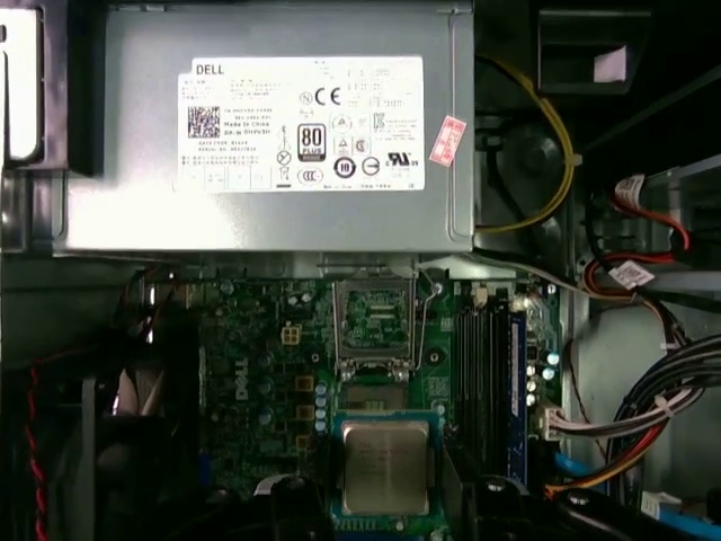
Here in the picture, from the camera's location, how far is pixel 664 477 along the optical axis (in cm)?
30.0

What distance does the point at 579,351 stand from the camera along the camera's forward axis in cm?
29.6

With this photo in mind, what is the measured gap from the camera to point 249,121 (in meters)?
0.140

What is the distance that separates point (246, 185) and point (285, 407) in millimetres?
180

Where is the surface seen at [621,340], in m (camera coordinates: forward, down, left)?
(0.297, 0.044, -0.175)

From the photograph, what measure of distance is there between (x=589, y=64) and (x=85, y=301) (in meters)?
0.204

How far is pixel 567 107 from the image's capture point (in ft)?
0.905

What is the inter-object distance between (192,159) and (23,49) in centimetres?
5.4

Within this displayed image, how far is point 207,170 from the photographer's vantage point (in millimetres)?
140

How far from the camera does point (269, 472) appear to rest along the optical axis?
0.280 metres

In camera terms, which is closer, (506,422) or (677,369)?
(677,369)

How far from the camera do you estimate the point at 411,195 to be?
141 mm

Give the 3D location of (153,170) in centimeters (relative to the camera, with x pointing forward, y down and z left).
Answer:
(13.9, -3.3, 6.5)

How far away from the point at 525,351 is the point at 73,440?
0.704ft

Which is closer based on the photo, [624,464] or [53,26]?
[53,26]

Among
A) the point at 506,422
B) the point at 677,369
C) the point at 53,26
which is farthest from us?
the point at 506,422

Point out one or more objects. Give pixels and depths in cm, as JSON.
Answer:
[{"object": "big grey power supply", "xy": [272, 135], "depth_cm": 14.0}, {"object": "open socket", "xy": [374, 317], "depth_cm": 28.2}, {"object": "cpu", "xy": [385, 464], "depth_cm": 15.1}, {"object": "green motherboard", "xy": [260, 373], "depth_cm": 28.1}]

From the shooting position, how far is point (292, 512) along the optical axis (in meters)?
0.095
